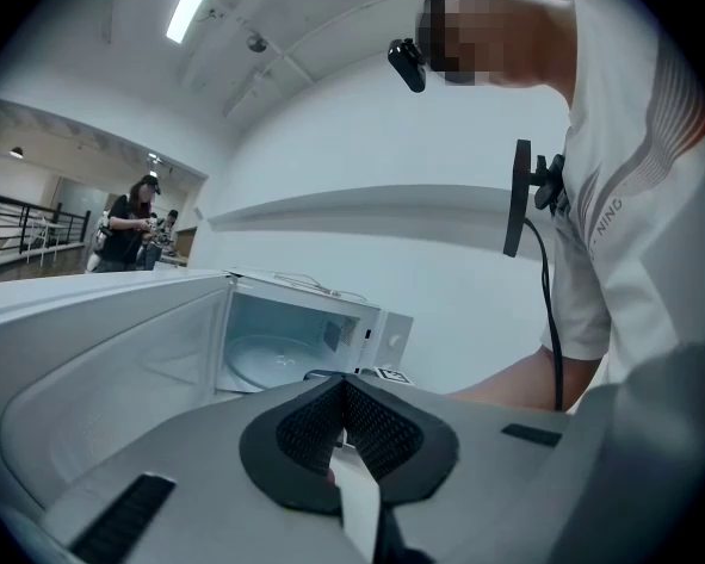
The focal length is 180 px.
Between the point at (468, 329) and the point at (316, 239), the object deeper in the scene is the point at (316, 239).
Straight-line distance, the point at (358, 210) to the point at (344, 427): 95.2 centimeters.
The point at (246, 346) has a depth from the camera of 45.2 centimeters.
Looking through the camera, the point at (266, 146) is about 144.5 centimeters away.
